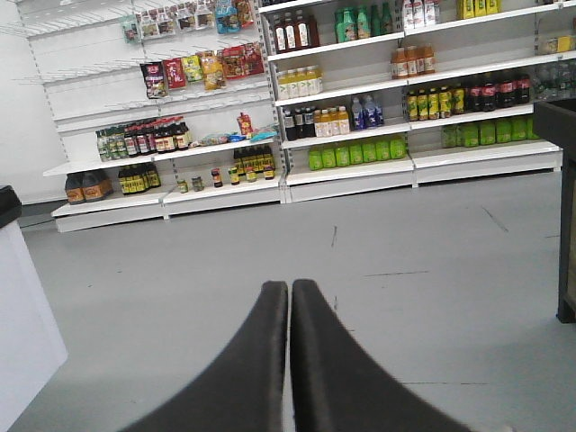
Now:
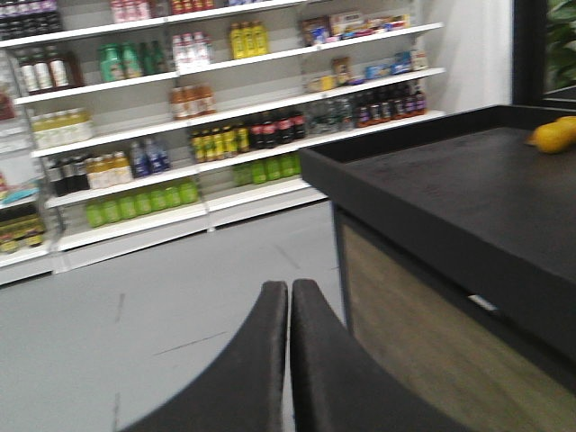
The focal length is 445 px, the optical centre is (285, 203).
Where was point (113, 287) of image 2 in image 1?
[328, 221]
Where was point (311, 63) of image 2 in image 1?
[548, 22]
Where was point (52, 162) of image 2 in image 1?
[288, 111]
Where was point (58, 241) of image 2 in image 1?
[286, 178]
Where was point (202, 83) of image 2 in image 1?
[425, 43]
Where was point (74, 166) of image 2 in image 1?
[304, 116]
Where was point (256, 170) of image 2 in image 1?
[469, 133]
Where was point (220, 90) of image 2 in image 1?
[442, 50]
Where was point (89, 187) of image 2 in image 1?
[315, 135]
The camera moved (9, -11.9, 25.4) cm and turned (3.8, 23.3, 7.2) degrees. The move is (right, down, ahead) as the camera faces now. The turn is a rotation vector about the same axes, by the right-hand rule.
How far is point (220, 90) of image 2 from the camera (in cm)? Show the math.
In image 1: (442, 50)
Lens distortion: small
Without the rotation = (442, 50) rotated by (-3.8, -23.3, -7.2) degrees = (237, 83)
Parallax in x = 237 - 220 = 17 px
Pixels from centre = 237 - 285 = -48 px
Depth = (focal length * move right - pixels from centre * move ahead) / parallax = (445 * 9 - (-48) * 25.4) / 17 = (4005 - (-1219.2)) / 17 = 5224.2 / 17 = 307.3 cm
